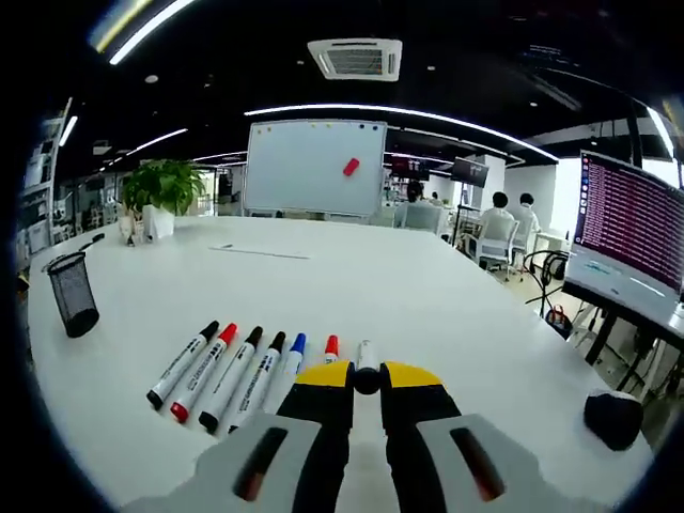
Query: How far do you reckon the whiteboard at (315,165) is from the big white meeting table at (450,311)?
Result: About 120.7 cm.
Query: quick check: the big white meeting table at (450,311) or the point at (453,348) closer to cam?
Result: The point at (453,348).
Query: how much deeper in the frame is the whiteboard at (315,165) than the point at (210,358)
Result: About 109.2 cm.
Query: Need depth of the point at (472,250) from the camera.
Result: About 255.7 cm.
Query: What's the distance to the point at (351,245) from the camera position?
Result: About 66.2 cm.
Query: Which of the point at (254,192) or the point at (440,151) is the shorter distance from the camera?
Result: The point at (254,192).
